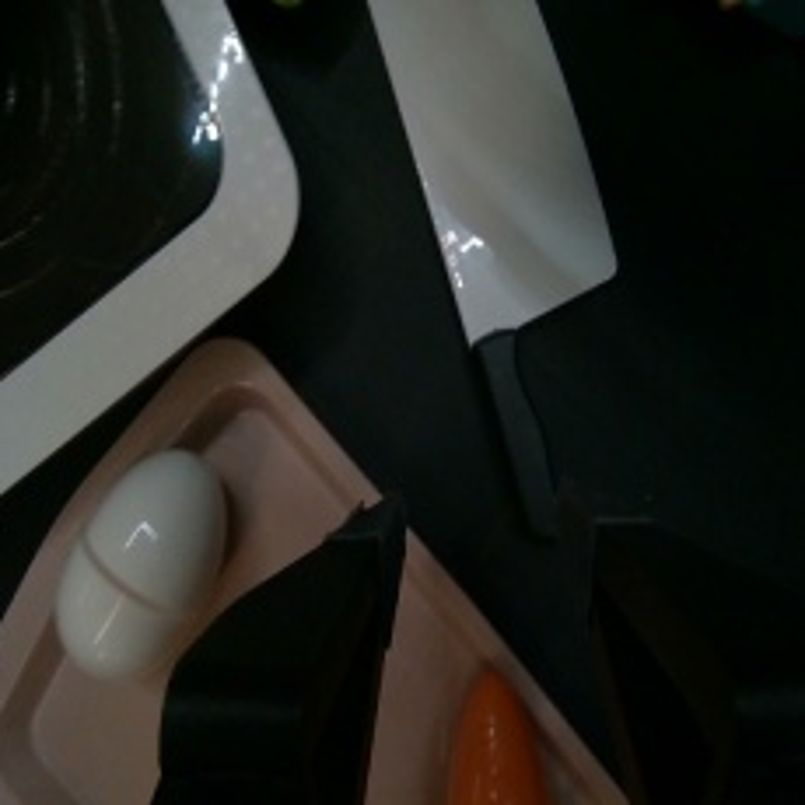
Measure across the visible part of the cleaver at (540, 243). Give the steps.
True size ≈ 5.0 cm
Endpoints: (450, 271), (608, 224)
Size in pixels = √((608 − 450)² + (271 − 224)²) = 165 px
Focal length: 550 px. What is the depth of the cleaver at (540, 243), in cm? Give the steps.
Depth = focal length × true size / size in pixels = 550 × 5.0 / 165 = 16.7 cm
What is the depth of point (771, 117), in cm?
17.0
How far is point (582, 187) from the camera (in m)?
0.168
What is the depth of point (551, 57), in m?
0.166
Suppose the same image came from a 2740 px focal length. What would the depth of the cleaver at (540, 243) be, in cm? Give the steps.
Depth = focal length × true size / size in pixels = 2740 × 5.0 / 165 = 83.0 cm
